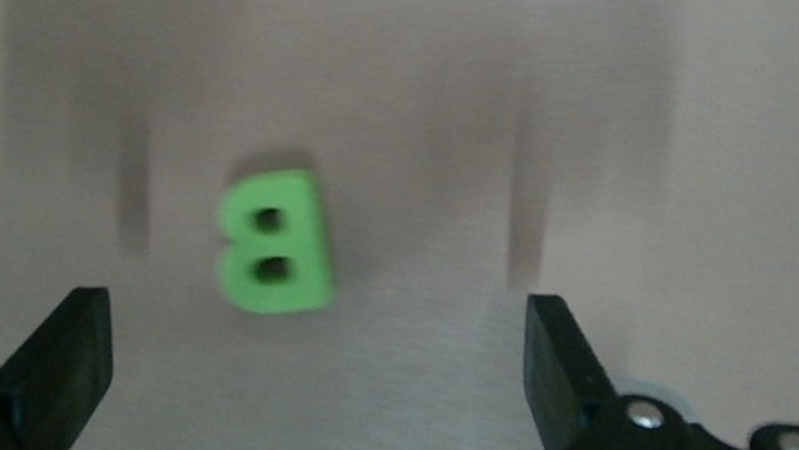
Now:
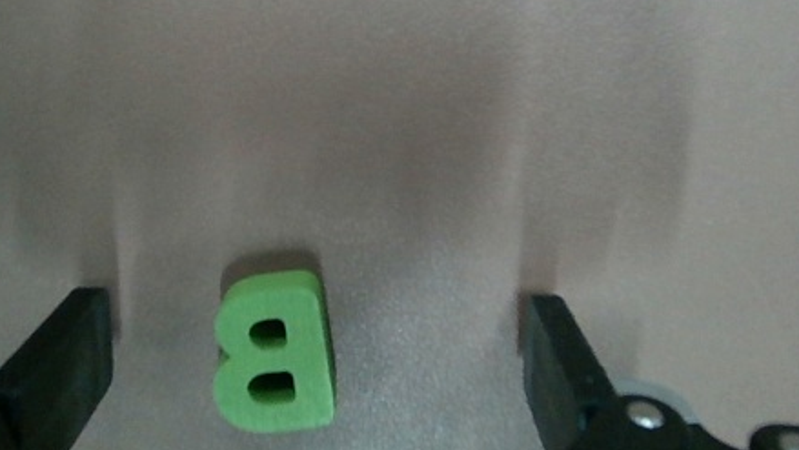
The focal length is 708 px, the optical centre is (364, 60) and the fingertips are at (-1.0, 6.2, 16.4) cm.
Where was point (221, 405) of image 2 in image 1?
[223, 286]
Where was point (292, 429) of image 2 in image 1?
[291, 311]
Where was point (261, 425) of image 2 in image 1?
[261, 305]
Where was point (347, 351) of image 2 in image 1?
[345, 245]
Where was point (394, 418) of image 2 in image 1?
[388, 309]
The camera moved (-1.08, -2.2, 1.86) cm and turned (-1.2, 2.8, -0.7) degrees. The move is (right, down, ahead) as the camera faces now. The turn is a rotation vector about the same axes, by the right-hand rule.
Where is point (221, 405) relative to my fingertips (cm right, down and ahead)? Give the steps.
In image 1: (223, 286)
Lens distortion: small
Without the rotation = (223, 286) rotated by (1.2, -2.8, 0.7) degrees = (185, 270)
Parallax in y = 270 − 405 = -135 px
Pixels from centre = 270 − 60 = 210 px
Depth = (focal length × move down − pixels from centre × move ahead) ÷ parallax = (708 × (-2.2) − 210 × 1.86) ÷ (-135) = (-1557.6 − 390.6) ÷ (-135) = -1948.2 ÷ (-135) = 14.4 cm
Right of the camera = (x − centre x) × depth ÷ focal length = (221 − 364) × 14.4 ÷ 708 = -2.9 cm
Down from the camera = (y − centre y) × depth ÷ focal length = (405 − 60) × 14.4 ÷ 708 = 7.0 cm
Offset = (right, down, depth) − fingertips = (-2.9, 7.0, 14.4) − (-1.0, 6.2, 16.4) = (-1.9, 0.8, -2.0) cm
Would the fingertips close on that exact spot? yes
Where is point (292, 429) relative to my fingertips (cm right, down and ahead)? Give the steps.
In image 1: (291, 311)
Lens distortion: small
Without the rotation = (291, 311) rotated by (1.2, -2.8, 0.7) degrees = (254, 295)
Parallax in y = 295 − 429 = -134 px
Pixels from centre = 295 − 60 = 235 px
Depth = (focal length × move down − pixels from centre × move ahead) ÷ parallax = (708 × (-2.2) − 235 × 1.86) ÷ (-134) = (-1557.6 − 437.1) ÷ (-134) = -1994.7 ÷ (-134) = 14.9 cm
Right of the camera = (x − centre x) × depth ÷ focal length = (292 − 364) × 14.9 ÷ 708 = -1.5 cm
Down from the camera = (y − centre y) × depth ÷ focal length = (429 − 60) × 14.9 ÷ 708 = 7.8 cm
Offset = (right, down, depth) − fingertips = (-1.5, 7.8, 14.9) − (-1.0, 6.2, 16.4) = (-0.5, 1.6, -1.5) cm
Would the fingertips close on that exact spot? maybe
